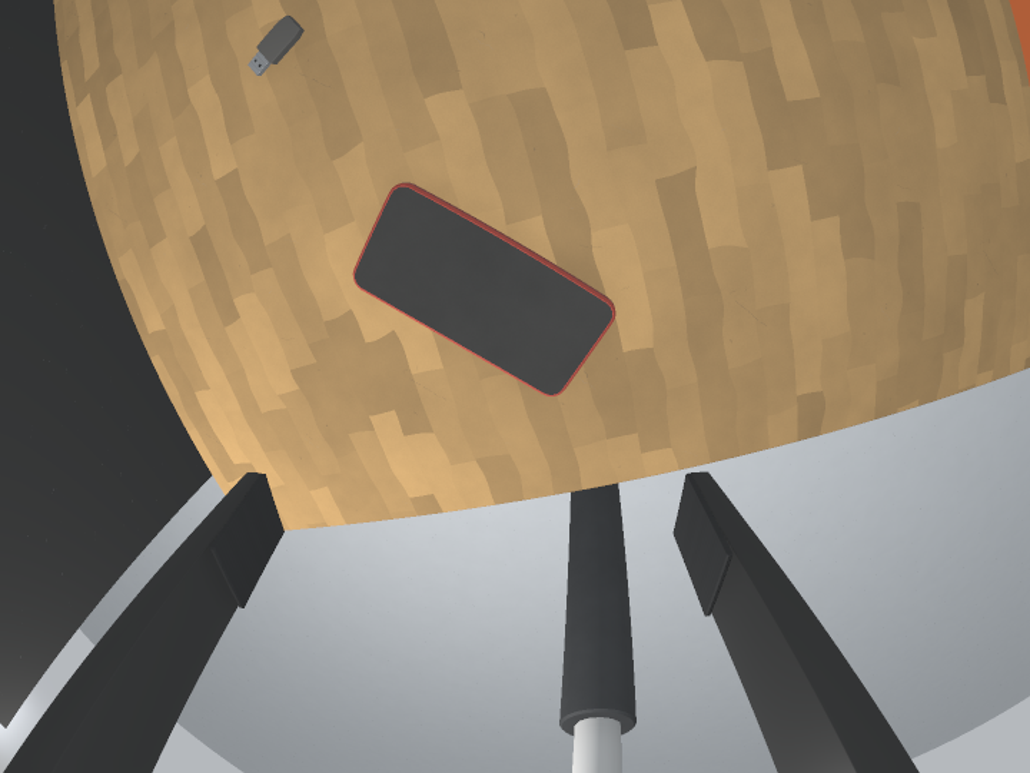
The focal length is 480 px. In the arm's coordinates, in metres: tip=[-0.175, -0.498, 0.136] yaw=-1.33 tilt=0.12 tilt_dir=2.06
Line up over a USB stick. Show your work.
USB stick: pixel (276, 45)
Spot straight below the gripper: (533, 295)
Offset right in the image ≈ -0.152 m
Offset up in the image ≈ 0.162 m
Image right, in the arm's axes = (cos(yaw), sin(yaw)) = (cos(-1.33), sin(-1.33)) = (0.238, -0.971)
Image up, in the arm's axes = (-sin(yaw), cos(yaw)) = (0.971, 0.238)
Move = offset right × image right + offset up × image up = -0.152 × (0.238, -0.971) + 0.162 × (0.971, 0.238) = (0.121, 0.186) m
Target = tip + move = (-0.175, -0.498) + (0.121, 0.186) = (-0.054, -0.312) m
Length of the move = √(0.121² + 0.186²) = 0.222 m
Lined up before the move (within 0.02 m)? 0.222 ≥ 0.02, so no
